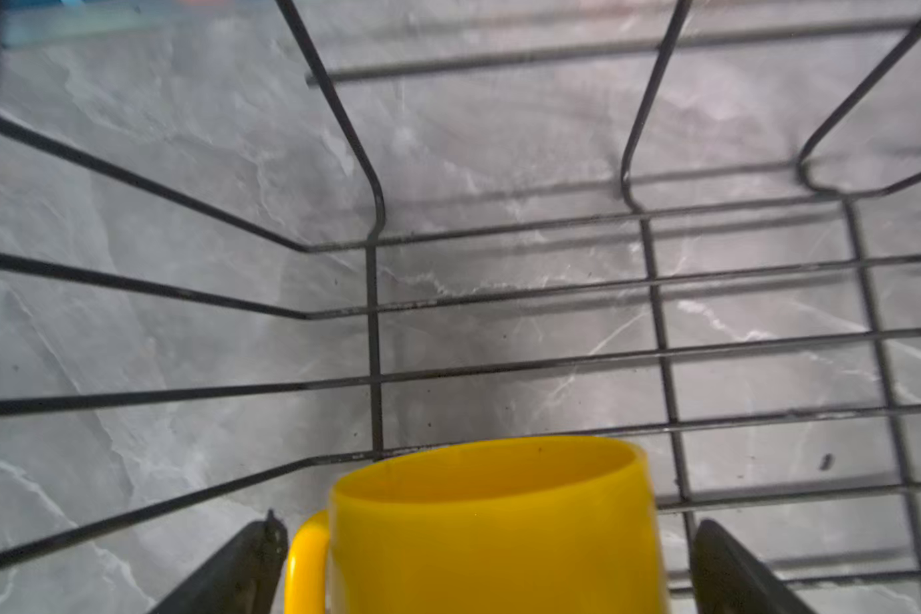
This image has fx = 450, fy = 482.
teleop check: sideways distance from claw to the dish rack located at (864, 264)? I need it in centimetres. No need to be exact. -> right by 15 cm
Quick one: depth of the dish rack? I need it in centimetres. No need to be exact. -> around 17 cm
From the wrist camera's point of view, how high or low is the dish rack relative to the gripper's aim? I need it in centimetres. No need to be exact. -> up by 2 cm
